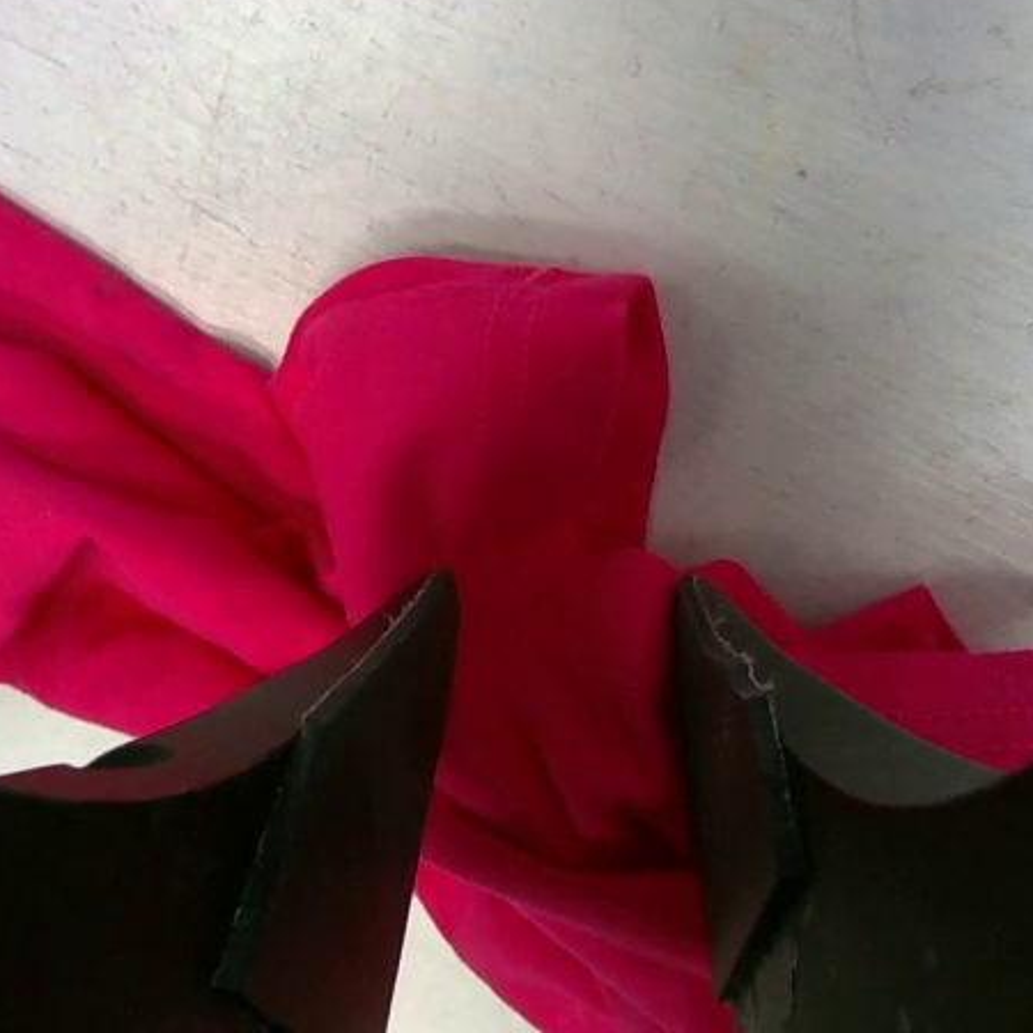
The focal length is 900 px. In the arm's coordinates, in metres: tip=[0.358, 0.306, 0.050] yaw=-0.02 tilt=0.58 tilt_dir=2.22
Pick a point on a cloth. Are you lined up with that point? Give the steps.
Cloth: pixel (125, 517)
Where the gripper would land: (564, 595)
Error right in the picture ≈ -0.100 m
Error up in the picture ≈ -0.006 m (as if seen from straight overhead; perspective puts the point's pixel above the landing spot)
Picture right, in the arm's axes = (cos(yaw), sin(yaw)) = (cos(-0.02), sin(-0.02)) = (1.000, -0.020)
Picture up, in the arm's axes = (-sin(yaw), cos(yaw)) = (0.020, 1.000)
Move = error right · picture right + error up · picture up = -0.100 · (1.000, -0.020) + (-0.006) · (0.020, 1.000) = (-0.100, -0.004) m
New position = tip + move = (0.358, 0.306) + (-0.100, -0.004) = (0.258, 0.302) m
Distance to move = √((-0.100)² + (-0.004)²) = 0.100 m
Lined up (within 0.02 m)? 0.100 ≥ 0.02, so no
